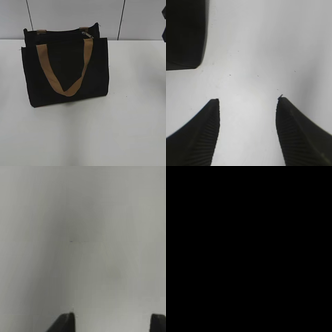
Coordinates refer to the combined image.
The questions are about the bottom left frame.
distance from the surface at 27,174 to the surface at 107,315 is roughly 156 mm
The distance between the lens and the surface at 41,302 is 277 mm.
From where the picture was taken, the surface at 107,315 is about 273 mm away.
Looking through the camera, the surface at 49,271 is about 277 mm away.
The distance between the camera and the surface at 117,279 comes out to 272 mm.
